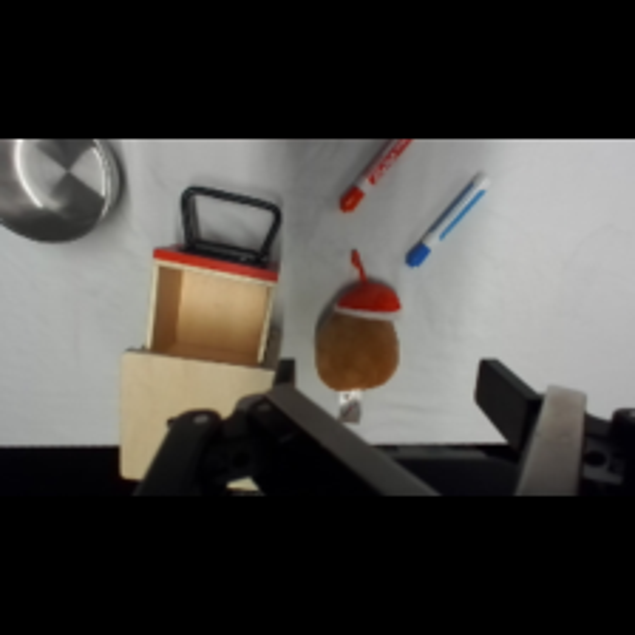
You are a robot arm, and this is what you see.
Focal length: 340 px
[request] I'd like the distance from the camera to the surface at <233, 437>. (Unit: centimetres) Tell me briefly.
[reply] 10.1 centimeters from the camera.
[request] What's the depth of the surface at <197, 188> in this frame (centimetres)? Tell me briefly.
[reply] 34.6 centimeters, roughly.
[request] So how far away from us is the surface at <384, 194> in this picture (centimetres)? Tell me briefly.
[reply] The surface at <384, 194> sits about 38.6 centimeters away.
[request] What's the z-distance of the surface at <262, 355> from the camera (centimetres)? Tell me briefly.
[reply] Its depth is about 36.5 centimeters.
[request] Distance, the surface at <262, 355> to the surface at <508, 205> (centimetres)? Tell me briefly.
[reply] Estimated: 33.0 centimeters.
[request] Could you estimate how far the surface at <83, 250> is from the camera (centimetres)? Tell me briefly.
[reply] The camera is 38.9 centimeters from the surface at <83, 250>.
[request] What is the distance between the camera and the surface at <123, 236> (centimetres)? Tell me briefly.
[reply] The depth is 38.6 centimeters.
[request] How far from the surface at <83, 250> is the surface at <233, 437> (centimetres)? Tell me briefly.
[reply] Straight line: 39.4 centimeters.
